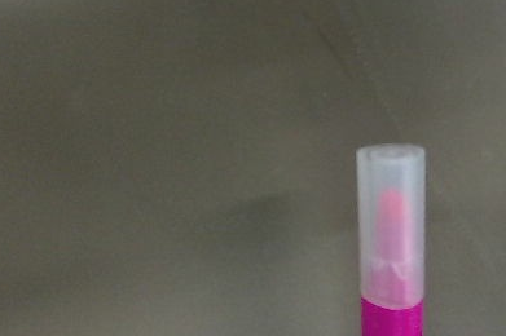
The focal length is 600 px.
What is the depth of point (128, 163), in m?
0.18
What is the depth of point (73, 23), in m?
0.17
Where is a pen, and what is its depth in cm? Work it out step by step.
Position in the image: (390, 169)
Opposite edges: (361, 307), (422, 307)
Size in the image = 422 - 361 = 61 px
Real size ≈ 1.5 cm
Depth = focal length * real size / size in the image = 600 * 1.5 / 61 = 14.8 cm
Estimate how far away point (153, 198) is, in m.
0.18
